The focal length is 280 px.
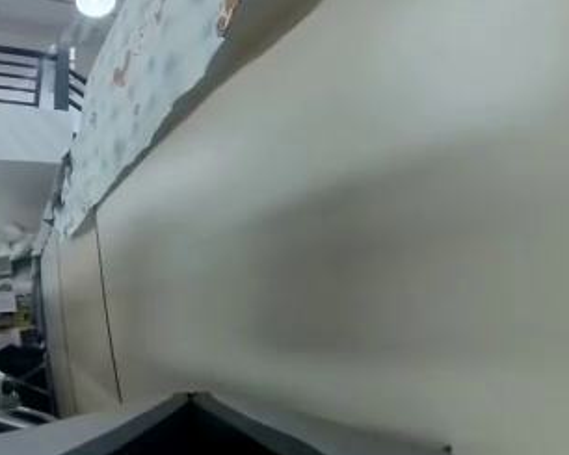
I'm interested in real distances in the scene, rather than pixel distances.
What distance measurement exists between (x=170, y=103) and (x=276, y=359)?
32.3 centimetres

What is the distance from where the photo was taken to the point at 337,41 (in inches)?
8.08

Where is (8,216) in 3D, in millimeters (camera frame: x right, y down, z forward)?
(-3053, -222, 2174)

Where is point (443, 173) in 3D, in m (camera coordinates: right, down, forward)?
(0.094, -0.032, 0.166)

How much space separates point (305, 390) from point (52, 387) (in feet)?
7.617

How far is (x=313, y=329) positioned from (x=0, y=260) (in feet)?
11.276

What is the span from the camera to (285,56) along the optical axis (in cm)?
23.7

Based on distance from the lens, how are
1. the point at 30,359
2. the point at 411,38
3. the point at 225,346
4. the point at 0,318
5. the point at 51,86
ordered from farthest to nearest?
the point at 51,86
the point at 0,318
the point at 30,359
the point at 225,346
the point at 411,38

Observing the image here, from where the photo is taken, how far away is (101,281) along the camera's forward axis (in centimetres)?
57.4

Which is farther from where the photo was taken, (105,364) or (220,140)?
(105,364)

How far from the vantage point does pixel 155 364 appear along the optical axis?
382mm

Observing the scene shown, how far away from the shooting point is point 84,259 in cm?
69.3

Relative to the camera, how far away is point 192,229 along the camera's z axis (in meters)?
0.320

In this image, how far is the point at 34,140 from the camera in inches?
73.77

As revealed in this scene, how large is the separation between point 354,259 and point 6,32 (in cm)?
451.3

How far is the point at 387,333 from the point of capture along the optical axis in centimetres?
18.1

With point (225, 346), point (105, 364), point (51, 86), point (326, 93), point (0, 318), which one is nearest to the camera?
point (326, 93)

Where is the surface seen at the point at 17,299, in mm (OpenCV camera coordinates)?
(-2764, 736, 2006)

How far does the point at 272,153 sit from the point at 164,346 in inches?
12.23

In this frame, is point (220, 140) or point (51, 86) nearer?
point (220, 140)

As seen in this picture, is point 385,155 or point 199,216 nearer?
point 385,155

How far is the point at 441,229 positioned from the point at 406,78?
0.095 meters

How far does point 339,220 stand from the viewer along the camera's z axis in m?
0.207
